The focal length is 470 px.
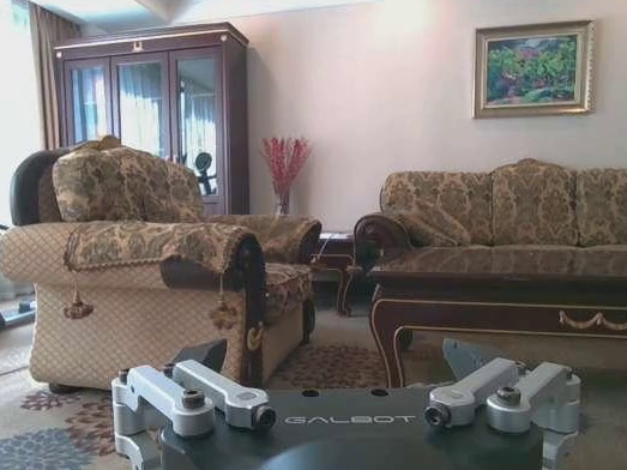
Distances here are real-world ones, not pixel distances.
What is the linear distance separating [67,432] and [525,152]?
322.3 centimetres

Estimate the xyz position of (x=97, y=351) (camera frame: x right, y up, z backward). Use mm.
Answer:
(-778, -422, -1683)

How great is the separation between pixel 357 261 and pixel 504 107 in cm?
161.9

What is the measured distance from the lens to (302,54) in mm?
3697

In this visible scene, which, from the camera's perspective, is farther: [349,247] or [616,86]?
[616,86]

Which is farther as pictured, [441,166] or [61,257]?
[441,166]

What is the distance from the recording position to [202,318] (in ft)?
5.296

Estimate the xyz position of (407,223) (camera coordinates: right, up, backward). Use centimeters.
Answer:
(55.7, 6.6, -283.0)

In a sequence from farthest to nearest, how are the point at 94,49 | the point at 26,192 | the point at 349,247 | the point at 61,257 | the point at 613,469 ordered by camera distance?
1. the point at 94,49
2. the point at 349,247
3. the point at 26,192
4. the point at 61,257
5. the point at 613,469

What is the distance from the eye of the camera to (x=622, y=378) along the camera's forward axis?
191.0 centimetres

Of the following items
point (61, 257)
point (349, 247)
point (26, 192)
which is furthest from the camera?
point (349, 247)

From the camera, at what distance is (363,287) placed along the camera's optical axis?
3.321 meters

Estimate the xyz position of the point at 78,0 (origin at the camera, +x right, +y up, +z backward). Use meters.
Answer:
(-1.771, 1.766, -3.538)

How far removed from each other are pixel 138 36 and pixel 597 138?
133.00 inches

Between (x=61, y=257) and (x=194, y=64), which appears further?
(x=194, y=64)

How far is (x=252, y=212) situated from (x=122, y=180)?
2041 mm

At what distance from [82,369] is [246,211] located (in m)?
2.242

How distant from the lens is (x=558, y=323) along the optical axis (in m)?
1.495

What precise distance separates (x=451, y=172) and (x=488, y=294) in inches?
84.07

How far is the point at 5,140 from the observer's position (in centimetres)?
345.6

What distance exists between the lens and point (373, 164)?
142.99 inches

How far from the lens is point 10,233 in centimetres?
158.4

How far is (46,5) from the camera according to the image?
11.952 ft
